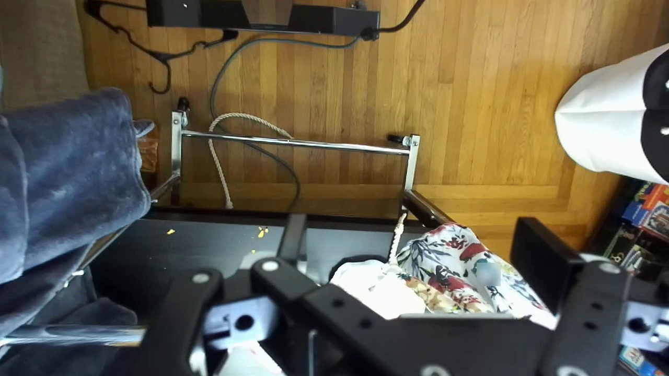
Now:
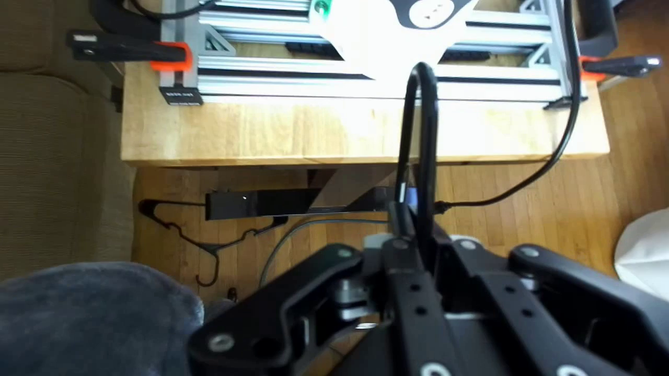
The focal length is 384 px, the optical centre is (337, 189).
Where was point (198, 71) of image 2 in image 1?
out of view
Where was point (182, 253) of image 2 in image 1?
[133, 59]
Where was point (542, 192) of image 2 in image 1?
[506, 32]
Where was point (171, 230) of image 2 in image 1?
[120, 34]
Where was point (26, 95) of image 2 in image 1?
out of view
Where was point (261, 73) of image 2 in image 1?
out of view
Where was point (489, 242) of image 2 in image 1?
[438, 79]
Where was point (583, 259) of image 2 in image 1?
[527, 105]
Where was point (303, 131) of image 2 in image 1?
out of view
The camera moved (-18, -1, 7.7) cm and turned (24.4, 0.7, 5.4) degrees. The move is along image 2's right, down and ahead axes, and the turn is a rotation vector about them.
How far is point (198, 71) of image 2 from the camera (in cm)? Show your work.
Match in image 1: out of view, so can't triangulate
Depth by eye: about 39.6 cm
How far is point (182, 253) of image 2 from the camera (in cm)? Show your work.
Match in image 1: (133, 59)
Lens distortion: small
Corrected for the turn = (133, 59) rotated by (-24.4, -0.7, -5.4) degrees = (132, 246)
Parallax in x = 132 - 182 = -50 px
Pixels from centre = 132 - 337 = -205 px
Depth = (focal length * move right - pixels from centre * move ahead) / parallax = (384 * (-18) - (-205) * 7.7) / (-50) = (-6912 - (-1578.5)) / (-50) = -5333.5 / (-50) = 106.7 cm
